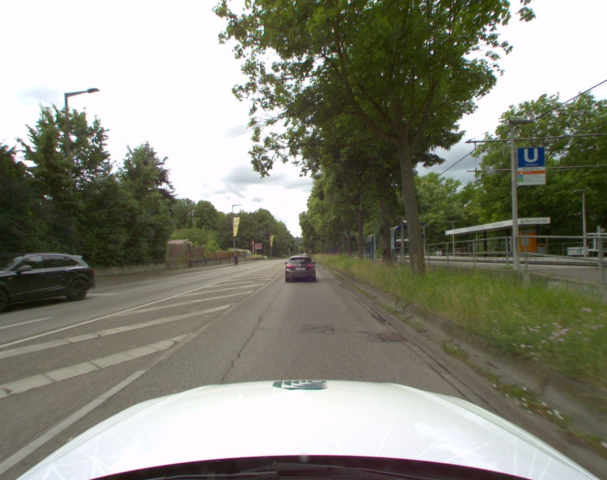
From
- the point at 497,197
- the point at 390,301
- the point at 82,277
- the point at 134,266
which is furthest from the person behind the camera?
the point at 497,197

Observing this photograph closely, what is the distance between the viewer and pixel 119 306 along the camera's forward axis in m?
9.86

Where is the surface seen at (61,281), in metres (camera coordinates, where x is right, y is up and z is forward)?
(-8.35, -1.41, 11.08)

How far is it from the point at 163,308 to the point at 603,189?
111 feet

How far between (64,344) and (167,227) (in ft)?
85.2

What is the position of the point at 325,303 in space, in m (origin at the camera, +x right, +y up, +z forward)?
(0.68, -1.97, 10.22)

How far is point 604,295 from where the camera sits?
15.3ft

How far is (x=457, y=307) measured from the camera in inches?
213

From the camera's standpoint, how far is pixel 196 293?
13.0 metres

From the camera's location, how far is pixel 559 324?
344 cm

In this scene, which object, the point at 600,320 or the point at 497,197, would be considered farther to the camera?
the point at 497,197

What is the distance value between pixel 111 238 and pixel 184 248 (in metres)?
16.4

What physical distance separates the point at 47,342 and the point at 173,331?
6.81ft

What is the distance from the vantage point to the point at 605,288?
463cm

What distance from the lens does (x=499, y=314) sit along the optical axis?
413 centimetres

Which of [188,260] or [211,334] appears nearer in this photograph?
[211,334]

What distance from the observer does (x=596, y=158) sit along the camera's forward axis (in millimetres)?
25448

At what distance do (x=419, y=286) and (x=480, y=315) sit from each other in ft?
9.09

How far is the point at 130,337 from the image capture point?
5843mm

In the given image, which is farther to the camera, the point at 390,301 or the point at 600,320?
the point at 390,301

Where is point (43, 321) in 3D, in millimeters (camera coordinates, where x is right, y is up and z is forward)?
(-6256, -1928, 7670)

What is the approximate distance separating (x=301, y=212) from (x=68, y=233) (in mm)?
36808

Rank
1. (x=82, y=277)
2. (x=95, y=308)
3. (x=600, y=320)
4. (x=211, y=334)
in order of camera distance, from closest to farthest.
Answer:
(x=600, y=320) → (x=211, y=334) → (x=95, y=308) → (x=82, y=277)
